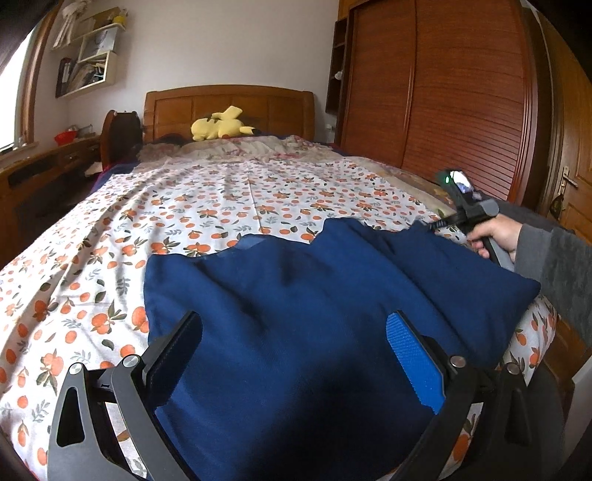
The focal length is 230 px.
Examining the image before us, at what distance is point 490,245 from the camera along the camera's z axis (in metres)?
0.291

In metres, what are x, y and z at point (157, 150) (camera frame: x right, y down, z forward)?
(-0.919, -0.662, 1.226)

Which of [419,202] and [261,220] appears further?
[419,202]

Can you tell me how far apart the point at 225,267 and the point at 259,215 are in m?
0.234

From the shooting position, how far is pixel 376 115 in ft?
4.077

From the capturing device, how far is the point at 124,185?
0.708 meters

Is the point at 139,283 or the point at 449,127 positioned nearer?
the point at 139,283

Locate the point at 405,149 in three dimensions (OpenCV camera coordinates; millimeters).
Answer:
(624, -560, 1083)

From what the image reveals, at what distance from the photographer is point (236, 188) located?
66.8 cm

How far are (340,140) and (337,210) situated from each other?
1.413 m

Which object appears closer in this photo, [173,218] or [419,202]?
[173,218]

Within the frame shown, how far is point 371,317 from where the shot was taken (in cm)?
21.7

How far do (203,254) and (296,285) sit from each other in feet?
0.579

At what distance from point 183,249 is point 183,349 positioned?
31.0 centimetres

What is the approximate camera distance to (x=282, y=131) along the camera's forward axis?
1.791m

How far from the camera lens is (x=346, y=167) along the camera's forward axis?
39.70 inches

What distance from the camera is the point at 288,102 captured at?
5.661 ft

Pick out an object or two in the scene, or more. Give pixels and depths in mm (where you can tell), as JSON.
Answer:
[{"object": "bedsheet", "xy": [222, 207], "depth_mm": 531}, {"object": "navy garment", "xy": [303, 314]}]
